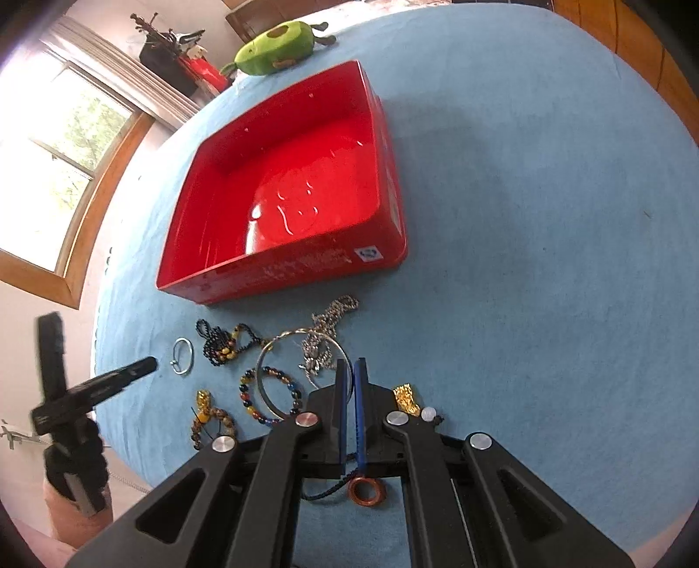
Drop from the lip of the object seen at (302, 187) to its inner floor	66 mm
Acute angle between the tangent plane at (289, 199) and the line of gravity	89 degrees
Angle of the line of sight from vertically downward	29 degrees
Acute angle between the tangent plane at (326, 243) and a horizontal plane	90 degrees
